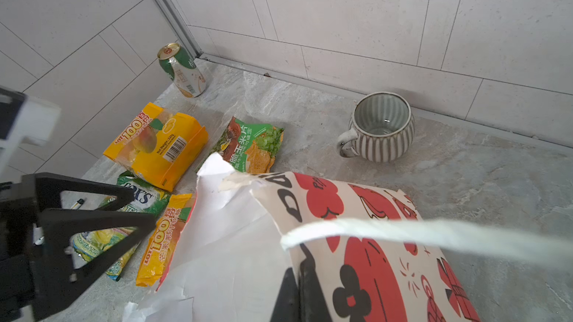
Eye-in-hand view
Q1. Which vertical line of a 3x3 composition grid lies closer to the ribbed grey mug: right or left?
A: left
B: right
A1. B: right

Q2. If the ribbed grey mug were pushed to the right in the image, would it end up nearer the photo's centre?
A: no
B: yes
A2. A: no

